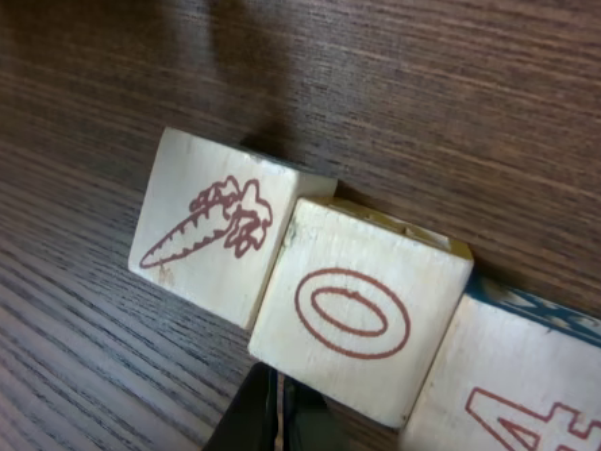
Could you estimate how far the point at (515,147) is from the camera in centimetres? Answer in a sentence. From the lens, the point at (515,147) is about 8.9 cm away.
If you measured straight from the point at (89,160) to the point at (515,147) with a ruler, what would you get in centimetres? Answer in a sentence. The 3D distance between the point at (89,160) and the point at (515,147) comes to 11.0 cm.
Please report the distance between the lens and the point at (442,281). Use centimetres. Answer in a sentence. The camera sees the point at (442,281) at a depth of 6.7 cm.
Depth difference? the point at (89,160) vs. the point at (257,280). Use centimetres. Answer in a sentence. With the point at (257,280) set to zero depth, the point at (89,160) sits at 4.8 cm.
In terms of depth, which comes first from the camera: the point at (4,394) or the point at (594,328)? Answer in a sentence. Comparing how far the point at (4,394) and the point at (594,328) are from the camera, the nearer is the point at (594,328).
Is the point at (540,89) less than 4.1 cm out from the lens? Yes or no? No.
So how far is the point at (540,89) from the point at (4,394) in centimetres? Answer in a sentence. The Euclidean distance from the point at (540,89) to the point at (4,394) measures 17.9 cm.
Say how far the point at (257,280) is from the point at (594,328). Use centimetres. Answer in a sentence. A straight line from the point at (257,280) to the point at (594,328) would be 5.7 cm long.
